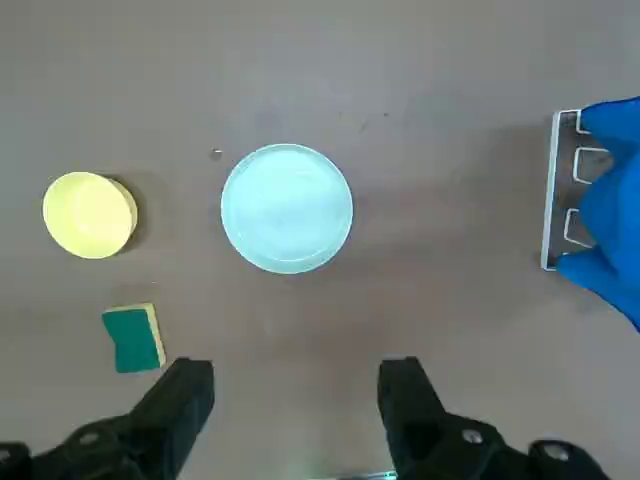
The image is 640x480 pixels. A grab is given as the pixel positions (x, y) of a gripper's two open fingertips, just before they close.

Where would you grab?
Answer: [[92, 162], [98, 193]]

